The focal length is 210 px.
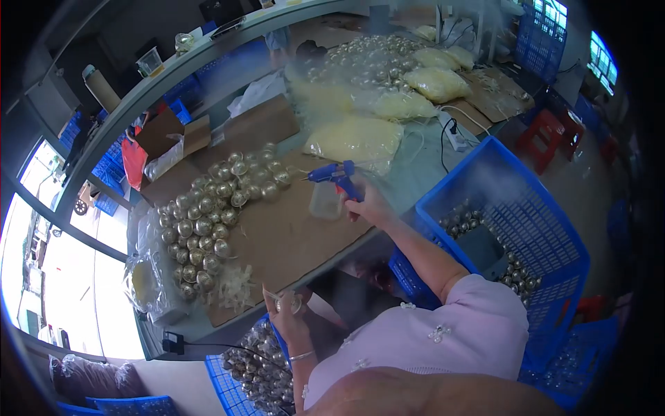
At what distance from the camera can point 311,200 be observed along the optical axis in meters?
0.585

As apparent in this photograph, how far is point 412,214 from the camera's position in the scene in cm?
53.8

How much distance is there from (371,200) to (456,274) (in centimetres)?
25.8

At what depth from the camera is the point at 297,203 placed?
60.7 centimetres

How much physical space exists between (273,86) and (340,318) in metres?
1.025

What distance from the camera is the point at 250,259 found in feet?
1.869

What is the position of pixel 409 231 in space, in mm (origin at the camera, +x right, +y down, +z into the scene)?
(181, 49, 394)

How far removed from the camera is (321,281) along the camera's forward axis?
65.7 centimetres

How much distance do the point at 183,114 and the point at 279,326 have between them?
2452 millimetres

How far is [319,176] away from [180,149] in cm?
53.3

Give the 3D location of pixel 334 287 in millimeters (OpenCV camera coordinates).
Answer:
(53, 259, 655)

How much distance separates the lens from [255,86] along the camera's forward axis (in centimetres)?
90.1

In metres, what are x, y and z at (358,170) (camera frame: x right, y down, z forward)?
(0.121, -0.109, 0.633)

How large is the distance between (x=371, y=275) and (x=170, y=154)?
1.105 m

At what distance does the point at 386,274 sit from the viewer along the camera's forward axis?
1.085 metres

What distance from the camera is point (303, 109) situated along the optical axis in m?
0.770

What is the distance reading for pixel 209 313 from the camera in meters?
0.506
